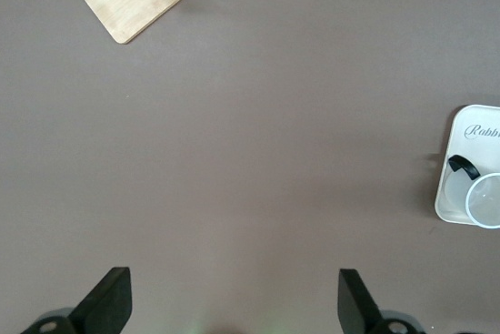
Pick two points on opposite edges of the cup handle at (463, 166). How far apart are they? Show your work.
Real span ≈ 5.6 cm
Endpoints: (448, 159), (479, 174)
Span in pixels = sqrt((479 - 448)^2 + (174 - 159)^2) = 34 px
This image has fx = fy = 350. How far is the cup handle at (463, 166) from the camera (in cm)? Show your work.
Distance = focal length * real span / span in pixels = 350 * 5.6 / 34 = 57.6 cm
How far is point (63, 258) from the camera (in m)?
0.712
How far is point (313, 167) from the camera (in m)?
0.658
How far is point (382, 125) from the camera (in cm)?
63.8
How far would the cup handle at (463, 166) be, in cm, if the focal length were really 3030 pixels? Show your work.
Distance = focal length * real span / span in pixels = 3030 * 5.6 / 34 = 499.1 cm
